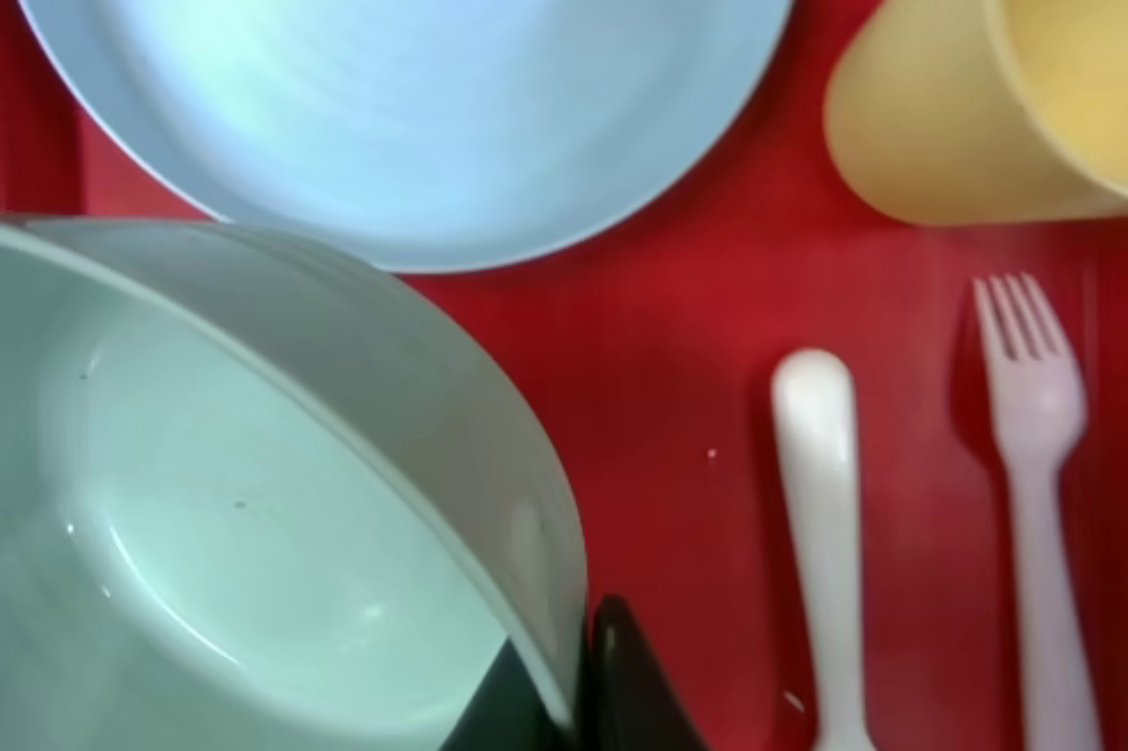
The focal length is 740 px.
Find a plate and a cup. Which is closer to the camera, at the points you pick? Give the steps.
Plate: pixel (434, 110), depth ≈ 18.9 cm
Cup: pixel (967, 128), depth ≈ 13.6 cm
Depths: 13.6 < 18.9
Closer to the camera: cup
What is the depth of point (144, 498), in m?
0.128
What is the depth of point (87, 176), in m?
0.182
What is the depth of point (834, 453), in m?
0.198
